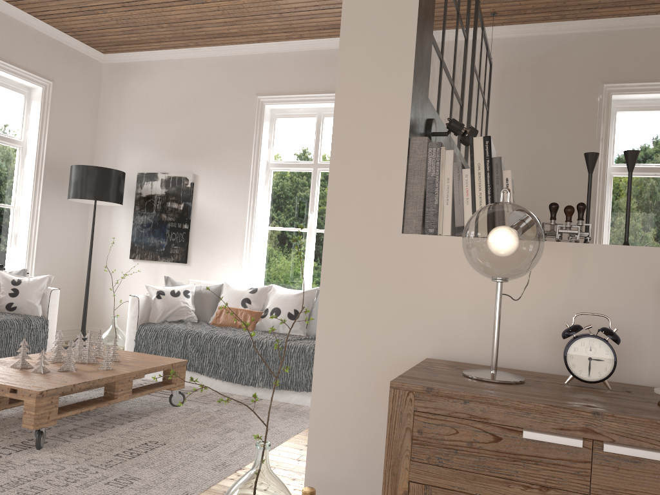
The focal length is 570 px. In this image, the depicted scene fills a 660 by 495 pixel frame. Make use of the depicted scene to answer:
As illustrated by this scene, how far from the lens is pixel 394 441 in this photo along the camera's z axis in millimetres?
1135

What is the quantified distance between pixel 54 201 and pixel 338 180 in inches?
196

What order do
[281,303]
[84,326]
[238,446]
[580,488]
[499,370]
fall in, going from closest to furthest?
[580,488], [499,370], [238,446], [281,303], [84,326]

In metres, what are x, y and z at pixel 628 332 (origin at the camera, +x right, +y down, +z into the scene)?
(0.72, 0.21, 1.38)

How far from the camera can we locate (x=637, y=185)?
15.0 feet

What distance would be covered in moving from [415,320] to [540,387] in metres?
0.42

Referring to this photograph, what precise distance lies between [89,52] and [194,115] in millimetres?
1381

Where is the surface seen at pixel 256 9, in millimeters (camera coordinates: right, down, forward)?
(-614, -1998, 4794)

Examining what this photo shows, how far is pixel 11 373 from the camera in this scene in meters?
2.95

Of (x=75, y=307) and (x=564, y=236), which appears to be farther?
(x=75, y=307)

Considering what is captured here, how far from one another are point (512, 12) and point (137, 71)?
3844mm

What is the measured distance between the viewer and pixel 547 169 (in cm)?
462

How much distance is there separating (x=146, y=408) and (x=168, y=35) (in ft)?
11.9

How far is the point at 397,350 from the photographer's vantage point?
61.7 inches

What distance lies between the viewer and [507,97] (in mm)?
4766

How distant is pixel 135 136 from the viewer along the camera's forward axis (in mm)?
6060

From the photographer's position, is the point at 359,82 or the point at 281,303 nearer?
the point at 359,82

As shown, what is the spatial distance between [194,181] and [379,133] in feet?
14.5

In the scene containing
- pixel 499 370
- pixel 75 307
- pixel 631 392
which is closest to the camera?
pixel 631 392

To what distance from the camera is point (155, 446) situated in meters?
2.88

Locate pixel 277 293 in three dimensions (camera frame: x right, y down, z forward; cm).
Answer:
(-43, 38, 465)

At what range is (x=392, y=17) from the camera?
1.63m

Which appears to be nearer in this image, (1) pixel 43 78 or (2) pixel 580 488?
(2) pixel 580 488
